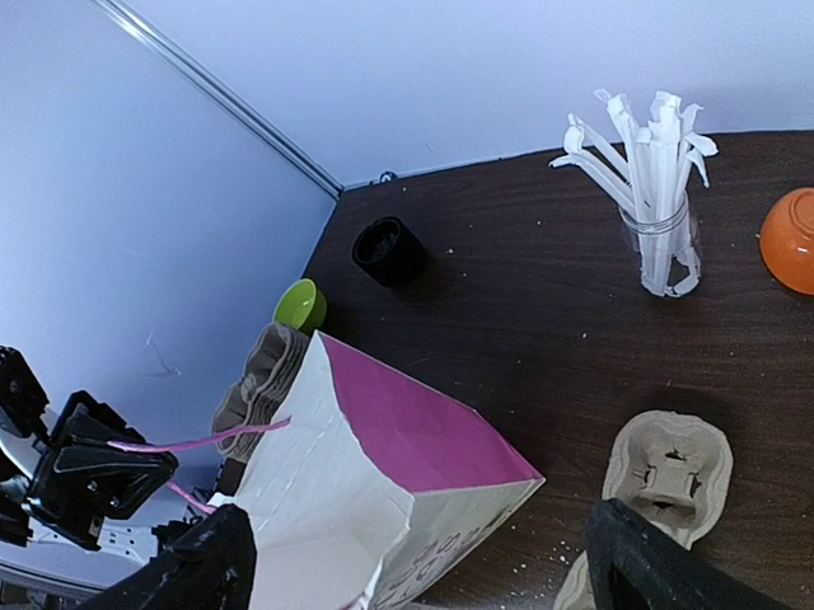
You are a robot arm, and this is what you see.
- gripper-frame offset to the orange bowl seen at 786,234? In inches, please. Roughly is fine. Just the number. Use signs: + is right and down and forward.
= (14, -1, 9)
